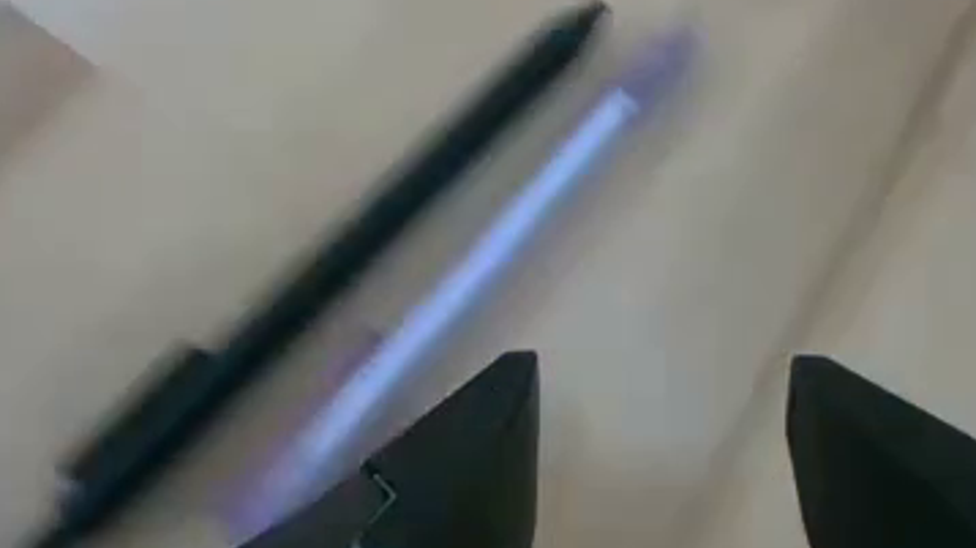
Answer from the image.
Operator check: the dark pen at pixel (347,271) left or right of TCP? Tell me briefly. It's left for the dark pen at pixel (347,271).
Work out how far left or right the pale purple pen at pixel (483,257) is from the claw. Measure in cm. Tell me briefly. 3.1cm to the left or so.
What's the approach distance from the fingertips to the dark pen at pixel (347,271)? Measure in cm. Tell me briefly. Roughly 6.5cm.
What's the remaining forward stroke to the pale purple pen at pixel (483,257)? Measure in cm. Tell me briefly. Estimated 7.3cm.
